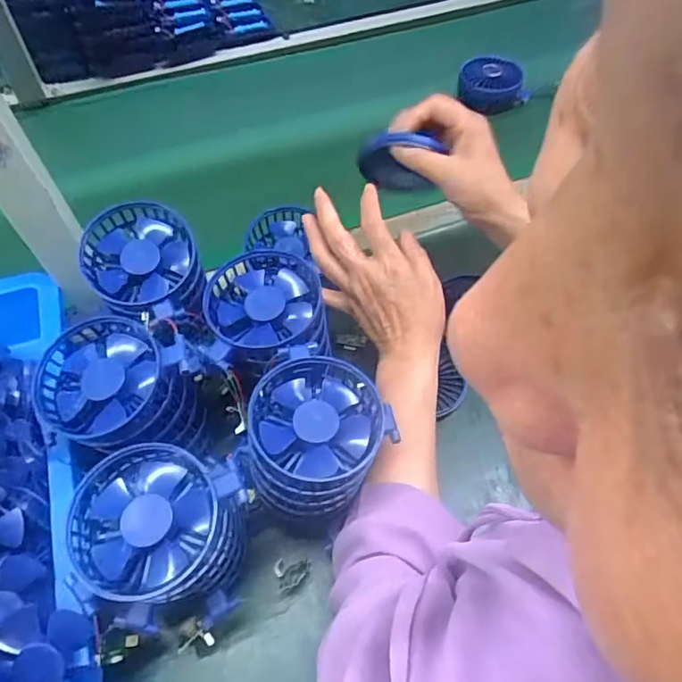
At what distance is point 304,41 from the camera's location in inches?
33.38

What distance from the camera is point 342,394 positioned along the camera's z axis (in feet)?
1.289

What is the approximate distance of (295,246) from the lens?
527mm

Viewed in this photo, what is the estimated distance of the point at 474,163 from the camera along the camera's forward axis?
1.513ft

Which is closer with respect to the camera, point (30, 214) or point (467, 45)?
point (30, 214)

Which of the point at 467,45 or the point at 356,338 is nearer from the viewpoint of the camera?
the point at 356,338

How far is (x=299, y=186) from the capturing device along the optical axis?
74.7 centimetres

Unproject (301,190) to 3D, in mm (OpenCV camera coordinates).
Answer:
(-55, -208, 751)

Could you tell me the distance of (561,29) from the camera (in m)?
0.948

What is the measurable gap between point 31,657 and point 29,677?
1.1 cm

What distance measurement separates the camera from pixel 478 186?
18.43 inches

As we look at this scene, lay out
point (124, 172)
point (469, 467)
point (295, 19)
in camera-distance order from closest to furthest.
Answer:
point (469, 467), point (124, 172), point (295, 19)

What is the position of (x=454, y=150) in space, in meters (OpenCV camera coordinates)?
(0.098, -0.164, 0.466)

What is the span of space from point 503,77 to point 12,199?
2.091ft

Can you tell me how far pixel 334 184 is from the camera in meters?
0.748

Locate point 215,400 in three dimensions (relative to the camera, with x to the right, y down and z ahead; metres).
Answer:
(-0.117, 0.055, 0.506)

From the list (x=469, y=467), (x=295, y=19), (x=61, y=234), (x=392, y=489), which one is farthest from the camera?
(x=295, y=19)

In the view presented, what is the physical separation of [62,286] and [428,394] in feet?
1.116

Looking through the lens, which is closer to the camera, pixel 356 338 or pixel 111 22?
pixel 356 338

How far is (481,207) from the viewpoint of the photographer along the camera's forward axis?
47.6 centimetres

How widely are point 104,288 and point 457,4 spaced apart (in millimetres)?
826

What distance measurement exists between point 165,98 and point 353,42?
1.016ft

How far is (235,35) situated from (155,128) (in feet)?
0.766
